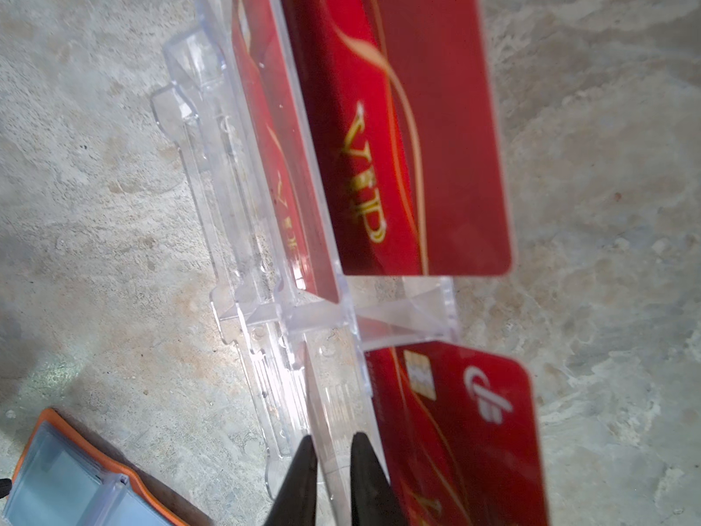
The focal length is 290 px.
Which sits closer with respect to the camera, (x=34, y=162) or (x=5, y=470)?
(x=34, y=162)

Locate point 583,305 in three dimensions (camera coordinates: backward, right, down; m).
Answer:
(-0.158, 0.118, 0.021)

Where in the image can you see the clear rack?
(241,273)

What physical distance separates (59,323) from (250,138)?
17.4 centimetres

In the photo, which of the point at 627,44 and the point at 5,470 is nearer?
the point at 627,44

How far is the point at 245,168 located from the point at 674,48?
0.198 m

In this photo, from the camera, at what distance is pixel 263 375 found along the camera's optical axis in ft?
0.576

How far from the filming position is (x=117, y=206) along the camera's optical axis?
6.63 inches

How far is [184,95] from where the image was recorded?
0.519 feet

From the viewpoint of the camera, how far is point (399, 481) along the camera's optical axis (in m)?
0.097

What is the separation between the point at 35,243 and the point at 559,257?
0.307 metres

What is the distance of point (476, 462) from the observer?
0.065m

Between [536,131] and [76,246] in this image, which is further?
[76,246]

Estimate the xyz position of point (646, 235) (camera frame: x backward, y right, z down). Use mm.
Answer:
(-152, 139, -12)

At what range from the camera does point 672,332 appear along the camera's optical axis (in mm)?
157

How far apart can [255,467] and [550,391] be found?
0.184 meters

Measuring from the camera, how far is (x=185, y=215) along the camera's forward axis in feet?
0.546

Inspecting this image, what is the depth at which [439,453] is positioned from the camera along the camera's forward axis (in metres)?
0.076
